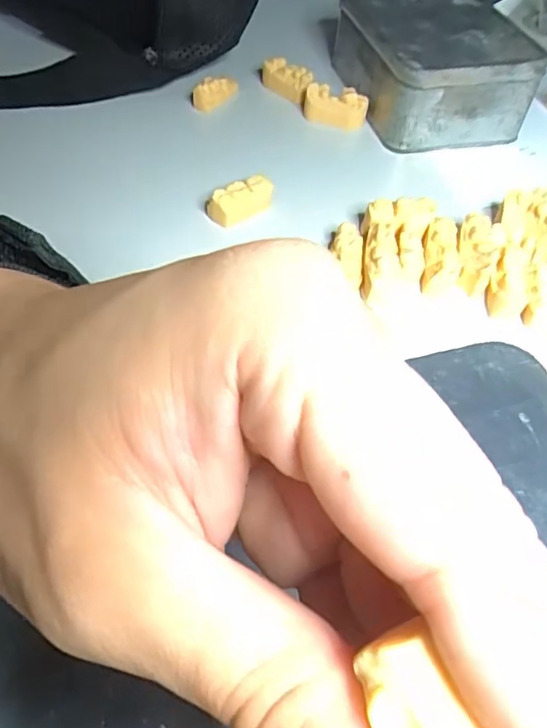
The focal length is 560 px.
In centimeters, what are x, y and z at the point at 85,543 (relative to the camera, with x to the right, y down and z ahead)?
(-2.7, 2.6, 8.3)

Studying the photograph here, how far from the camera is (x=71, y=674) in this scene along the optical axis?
163mm

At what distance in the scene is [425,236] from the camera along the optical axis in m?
0.28

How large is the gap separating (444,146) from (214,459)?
0.32m

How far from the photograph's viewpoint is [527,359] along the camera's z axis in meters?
0.24

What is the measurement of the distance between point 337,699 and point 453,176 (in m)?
0.34

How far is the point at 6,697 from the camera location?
158 millimetres

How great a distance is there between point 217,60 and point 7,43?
162 mm

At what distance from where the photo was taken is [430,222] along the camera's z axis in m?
0.28

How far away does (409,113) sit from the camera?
32.5 centimetres

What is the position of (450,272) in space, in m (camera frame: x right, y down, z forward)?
(0.084, -0.044, 0.267)

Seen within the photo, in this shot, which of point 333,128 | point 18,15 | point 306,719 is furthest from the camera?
point 18,15

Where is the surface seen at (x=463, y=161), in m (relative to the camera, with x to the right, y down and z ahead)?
(0.119, -0.128, 0.351)

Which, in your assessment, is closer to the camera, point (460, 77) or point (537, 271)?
point (537, 271)

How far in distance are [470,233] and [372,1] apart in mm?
192

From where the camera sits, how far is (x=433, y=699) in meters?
0.07

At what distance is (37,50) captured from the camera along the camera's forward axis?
38.9 cm

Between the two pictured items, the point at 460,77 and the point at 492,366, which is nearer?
the point at 492,366

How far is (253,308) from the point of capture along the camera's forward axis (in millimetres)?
74

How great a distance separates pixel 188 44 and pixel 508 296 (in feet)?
0.81

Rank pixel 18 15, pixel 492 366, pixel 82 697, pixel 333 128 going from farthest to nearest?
pixel 18 15 > pixel 333 128 > pixel 492 366 > pixel 82 697

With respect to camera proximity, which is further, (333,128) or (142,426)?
(333,128)

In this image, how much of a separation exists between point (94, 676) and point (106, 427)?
11.8 cm
